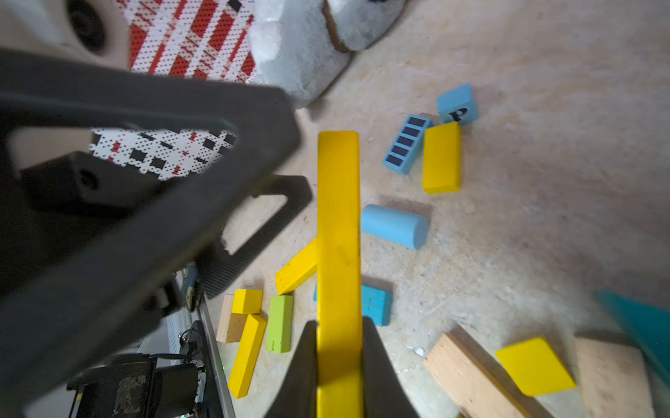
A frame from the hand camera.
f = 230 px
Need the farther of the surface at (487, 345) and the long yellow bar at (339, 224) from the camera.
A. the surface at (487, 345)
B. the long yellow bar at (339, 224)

A.

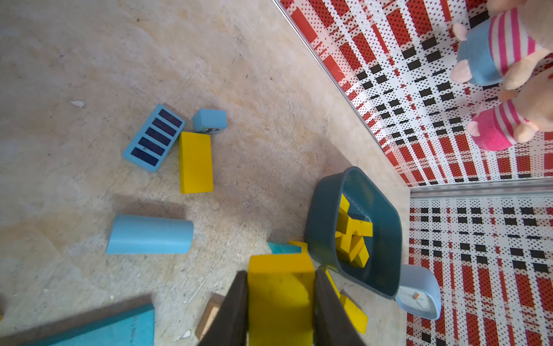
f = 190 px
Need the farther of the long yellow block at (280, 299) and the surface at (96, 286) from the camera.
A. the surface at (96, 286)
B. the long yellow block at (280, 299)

A.

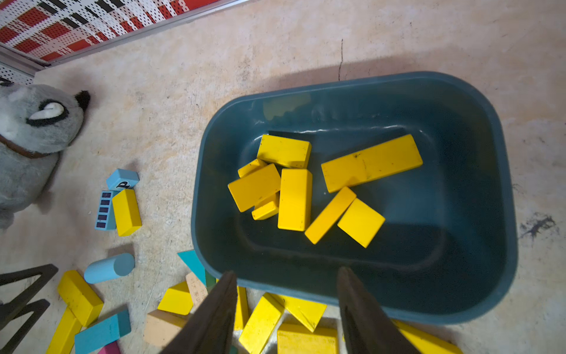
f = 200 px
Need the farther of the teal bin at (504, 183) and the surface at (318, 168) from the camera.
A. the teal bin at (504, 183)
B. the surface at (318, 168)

B.

